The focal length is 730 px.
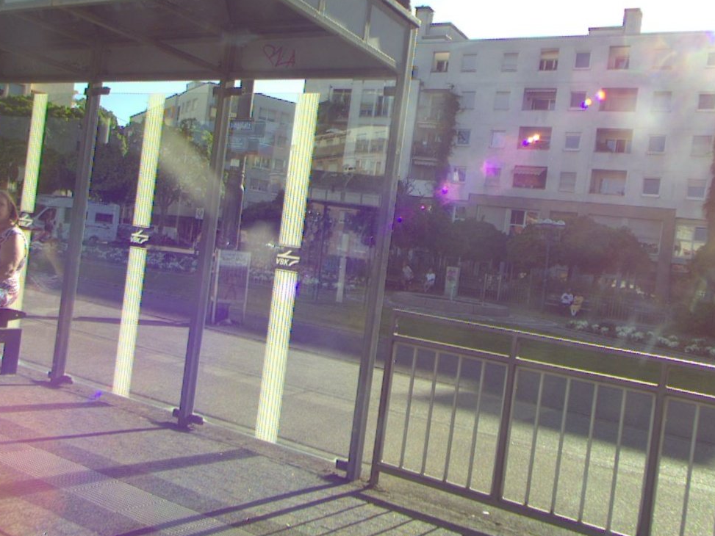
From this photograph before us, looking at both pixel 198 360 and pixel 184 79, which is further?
pixel 198 360

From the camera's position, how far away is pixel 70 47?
18.1 feet

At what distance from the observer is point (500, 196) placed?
5437 cm

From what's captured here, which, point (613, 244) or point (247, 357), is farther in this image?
point (613, 244)

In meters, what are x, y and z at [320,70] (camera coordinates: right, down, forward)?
(-0.23, -1.16, 4.39)

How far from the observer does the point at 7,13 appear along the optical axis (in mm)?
3841

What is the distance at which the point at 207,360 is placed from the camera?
8126mm

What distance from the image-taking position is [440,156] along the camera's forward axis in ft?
185

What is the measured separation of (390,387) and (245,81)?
485 centimetres

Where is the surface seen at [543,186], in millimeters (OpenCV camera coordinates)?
(13512, -5719, 52934)

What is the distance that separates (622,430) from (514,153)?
4781 centimetres

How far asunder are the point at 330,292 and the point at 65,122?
1137 inches

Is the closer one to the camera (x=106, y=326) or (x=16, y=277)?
(x=16, y=277)

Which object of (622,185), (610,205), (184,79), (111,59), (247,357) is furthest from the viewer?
(622,185)

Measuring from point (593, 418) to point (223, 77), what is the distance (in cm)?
628

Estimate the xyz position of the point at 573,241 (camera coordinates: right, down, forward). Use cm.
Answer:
(1089, -129, 3675)

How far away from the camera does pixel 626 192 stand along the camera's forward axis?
1969 inches

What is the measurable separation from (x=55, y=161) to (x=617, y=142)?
38.1 m

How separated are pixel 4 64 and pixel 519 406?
6.54m

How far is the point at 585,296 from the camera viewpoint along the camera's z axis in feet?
108

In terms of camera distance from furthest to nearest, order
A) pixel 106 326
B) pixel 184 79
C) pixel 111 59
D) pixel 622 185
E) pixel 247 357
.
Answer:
pixel 622 185
pixel 106 326
pixel 247 357
pixel 111 59
pixel 184 79

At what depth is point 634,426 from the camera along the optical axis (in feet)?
28.3

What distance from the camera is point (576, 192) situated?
169 ft
